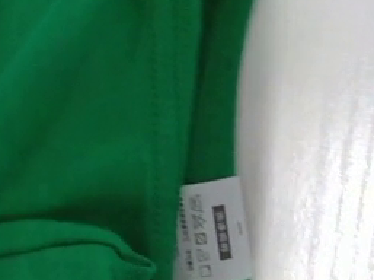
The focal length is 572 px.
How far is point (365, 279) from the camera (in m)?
0.164
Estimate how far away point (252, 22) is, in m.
0.152
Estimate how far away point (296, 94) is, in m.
0.154
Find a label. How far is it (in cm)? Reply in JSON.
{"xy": [210, 232], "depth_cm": 15.9}
